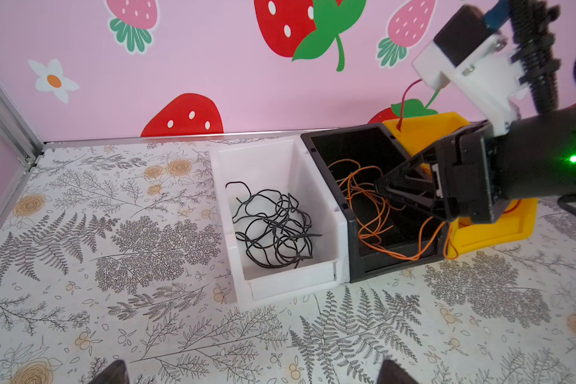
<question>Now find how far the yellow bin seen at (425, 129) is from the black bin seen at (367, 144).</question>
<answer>91 mm</answer>
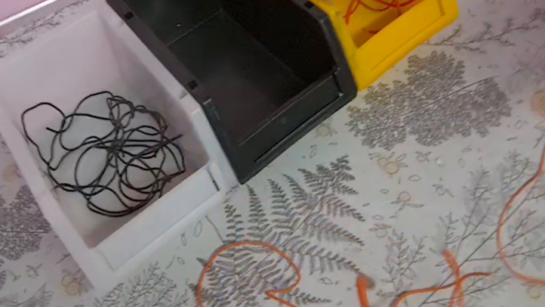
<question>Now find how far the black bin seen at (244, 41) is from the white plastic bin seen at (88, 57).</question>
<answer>147 mm</answer>
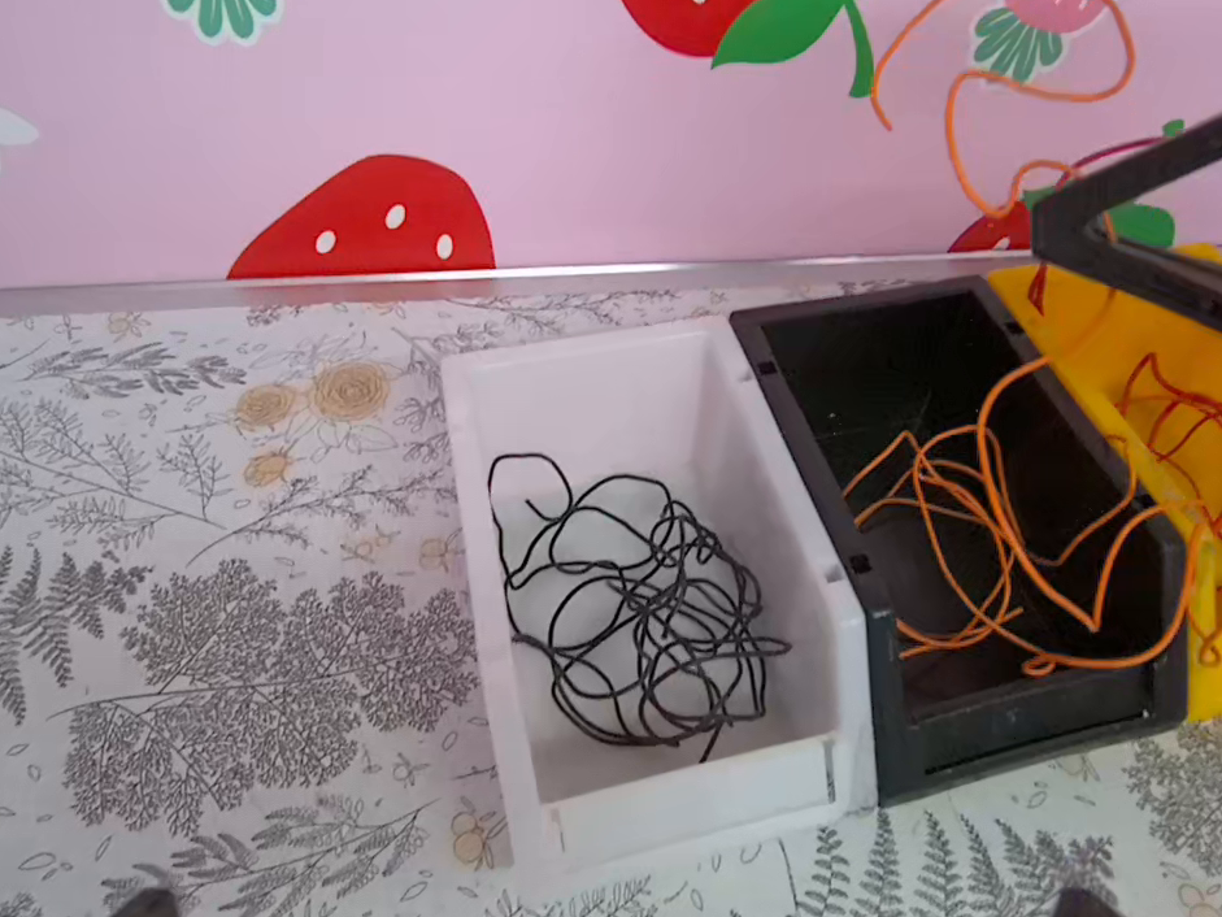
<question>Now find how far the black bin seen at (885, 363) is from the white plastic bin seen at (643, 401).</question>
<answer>117 mm</answer>
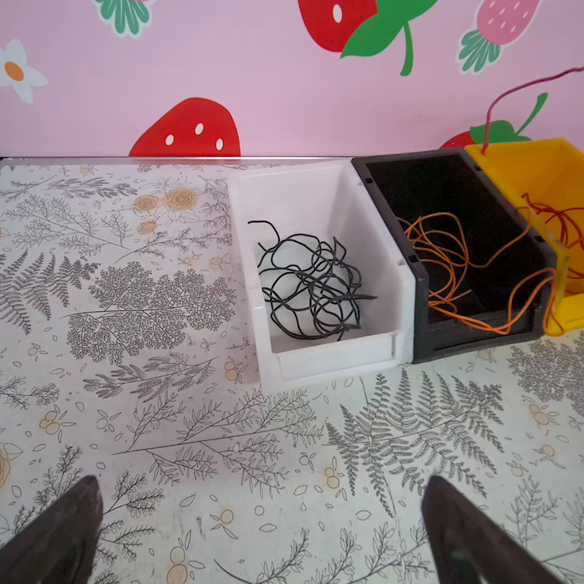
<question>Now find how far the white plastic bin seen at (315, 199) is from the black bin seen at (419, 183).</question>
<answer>114 mm</answer>
